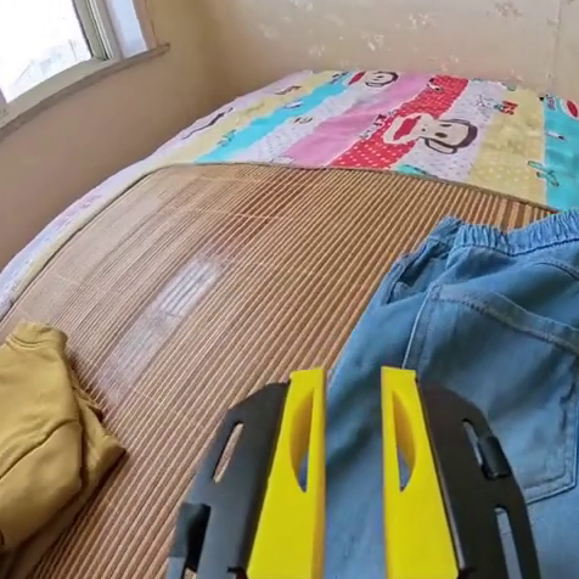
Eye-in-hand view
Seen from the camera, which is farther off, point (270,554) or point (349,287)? point (349,287)
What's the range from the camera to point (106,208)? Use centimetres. 65.4 cm
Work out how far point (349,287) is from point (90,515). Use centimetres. 30.1 cm
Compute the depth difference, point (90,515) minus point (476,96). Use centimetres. -50.0 cm
